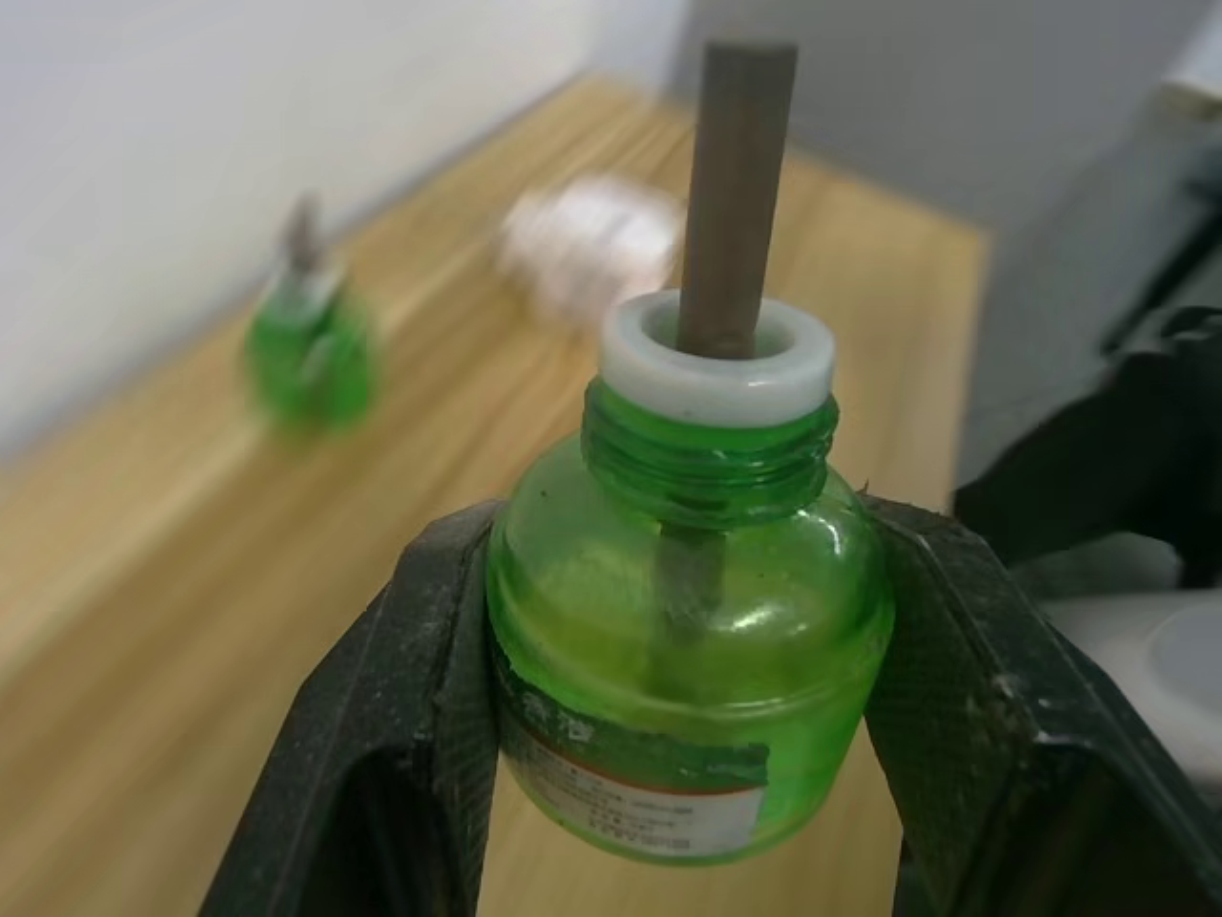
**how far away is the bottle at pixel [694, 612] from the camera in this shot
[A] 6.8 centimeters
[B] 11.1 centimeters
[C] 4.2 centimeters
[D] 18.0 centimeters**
[A]

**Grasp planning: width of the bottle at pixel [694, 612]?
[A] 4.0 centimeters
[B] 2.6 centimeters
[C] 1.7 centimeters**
[A]

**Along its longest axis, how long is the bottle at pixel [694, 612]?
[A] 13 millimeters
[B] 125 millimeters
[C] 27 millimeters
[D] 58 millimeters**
[D]

